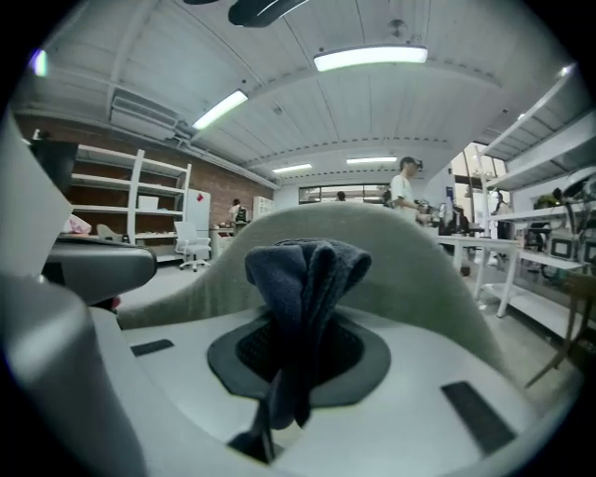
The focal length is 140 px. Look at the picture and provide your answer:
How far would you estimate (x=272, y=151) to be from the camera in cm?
350.0

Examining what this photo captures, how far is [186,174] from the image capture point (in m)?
2.184

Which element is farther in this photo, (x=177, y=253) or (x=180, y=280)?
(x=177, y=253)

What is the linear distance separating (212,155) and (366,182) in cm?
469.4

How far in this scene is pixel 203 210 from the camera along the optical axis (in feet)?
8.630

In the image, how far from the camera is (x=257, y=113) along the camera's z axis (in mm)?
2059

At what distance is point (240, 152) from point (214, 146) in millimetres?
735

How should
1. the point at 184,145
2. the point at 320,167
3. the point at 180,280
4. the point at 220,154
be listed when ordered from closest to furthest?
the point at 180,280, the point at 184,145, the point at 220,154, the point at 320,167

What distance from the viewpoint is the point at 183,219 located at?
2.203 m

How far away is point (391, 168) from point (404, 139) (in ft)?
5.297

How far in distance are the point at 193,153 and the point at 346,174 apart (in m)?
4.636

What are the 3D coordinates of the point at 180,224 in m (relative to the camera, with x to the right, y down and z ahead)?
(-2.221, -0.174, 2.068)

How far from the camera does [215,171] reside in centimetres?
336.8

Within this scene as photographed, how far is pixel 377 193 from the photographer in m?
4.359

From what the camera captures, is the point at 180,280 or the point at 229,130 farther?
the point at 229,130

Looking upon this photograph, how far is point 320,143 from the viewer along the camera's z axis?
304.9cm

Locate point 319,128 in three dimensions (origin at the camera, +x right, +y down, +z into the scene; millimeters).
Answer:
(362, -2229, 2511)
